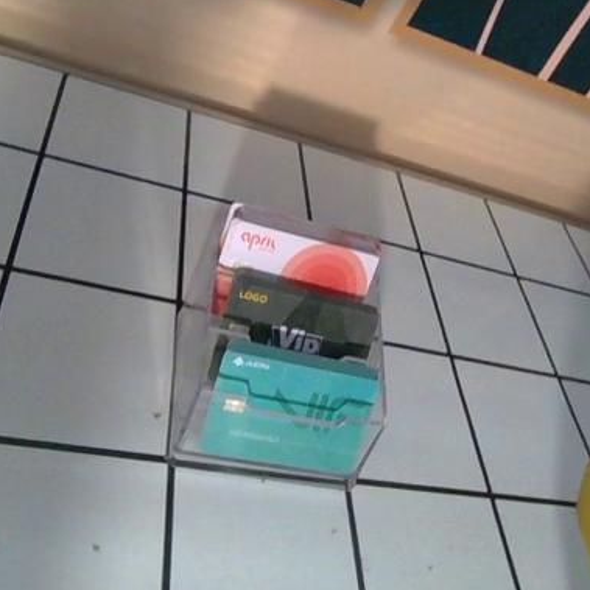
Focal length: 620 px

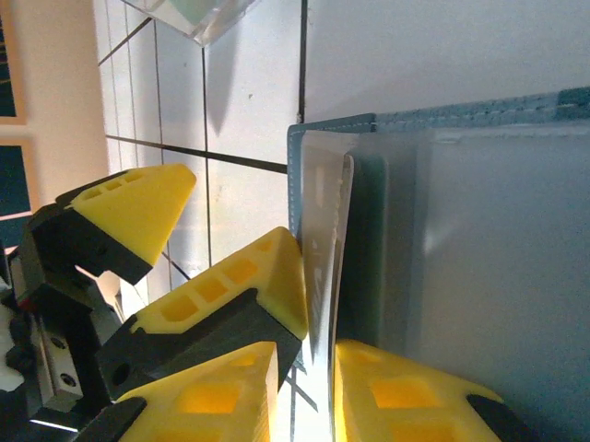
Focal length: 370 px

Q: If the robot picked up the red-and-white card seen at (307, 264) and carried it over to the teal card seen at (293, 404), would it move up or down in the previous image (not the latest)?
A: down
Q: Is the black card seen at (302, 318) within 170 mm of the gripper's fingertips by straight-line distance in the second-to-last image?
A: no
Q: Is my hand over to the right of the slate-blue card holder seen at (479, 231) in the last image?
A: no
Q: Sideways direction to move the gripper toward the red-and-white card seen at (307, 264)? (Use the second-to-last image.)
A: right
